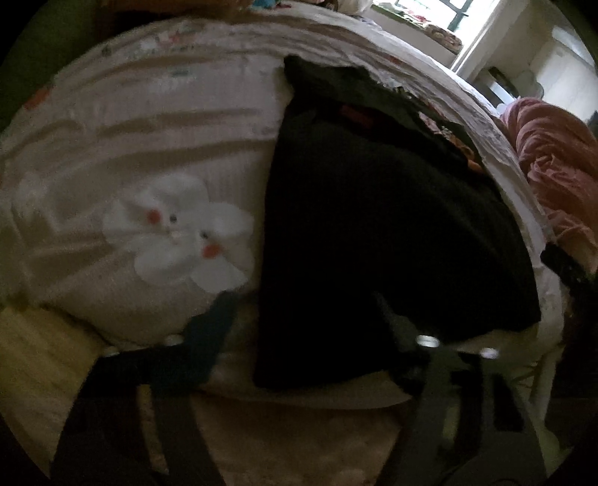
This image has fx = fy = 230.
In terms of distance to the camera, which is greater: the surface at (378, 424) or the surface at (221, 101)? The surface at (221, 101).
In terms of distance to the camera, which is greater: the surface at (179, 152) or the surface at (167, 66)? The surface at (167, 66).
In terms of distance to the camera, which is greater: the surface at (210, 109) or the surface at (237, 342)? The surface at (210, 109).
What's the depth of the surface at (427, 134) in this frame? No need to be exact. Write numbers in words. Twenty-six centimetres.
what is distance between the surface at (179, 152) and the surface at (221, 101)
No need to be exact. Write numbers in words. Ten centimetres.
